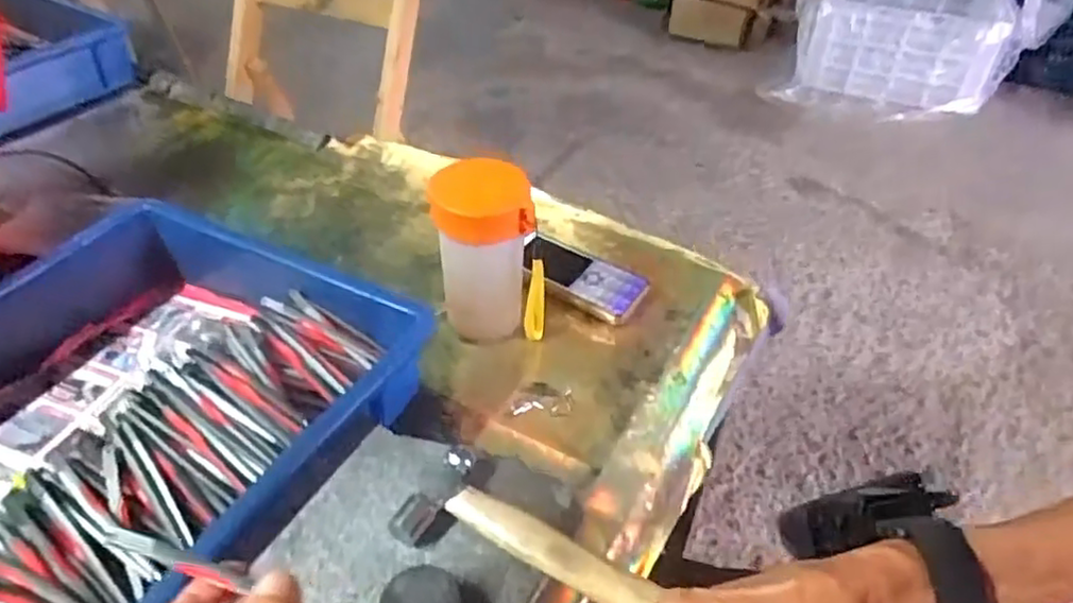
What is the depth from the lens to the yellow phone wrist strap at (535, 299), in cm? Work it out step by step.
Opposite edges: (537, 258), (532, 341)
True span across the view ≈ 6.3 cm
Apparent span = √((537 − 532)² + (341 − 258)²) = 83 px
Focal length ≈ 720 px
Depth = focal length × true span ÷ apparent span = 720 × 6.3 ÷ 83 = 54.7 cm
